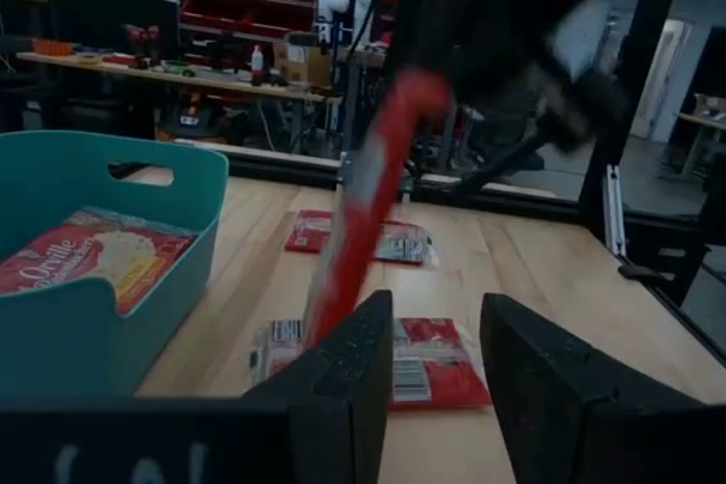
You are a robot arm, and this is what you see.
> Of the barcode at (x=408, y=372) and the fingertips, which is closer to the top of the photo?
the fingertips
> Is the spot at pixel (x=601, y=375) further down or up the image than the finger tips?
down
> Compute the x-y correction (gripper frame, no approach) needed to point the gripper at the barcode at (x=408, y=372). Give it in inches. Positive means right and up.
[-0.2, -6.3]
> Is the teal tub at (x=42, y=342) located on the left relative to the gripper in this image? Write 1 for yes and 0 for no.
1
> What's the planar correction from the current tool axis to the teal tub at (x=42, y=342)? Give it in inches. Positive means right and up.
[-7.1, -2.6]
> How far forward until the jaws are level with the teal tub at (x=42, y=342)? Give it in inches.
3.4
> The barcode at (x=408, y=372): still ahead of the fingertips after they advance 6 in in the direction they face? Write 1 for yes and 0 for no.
1
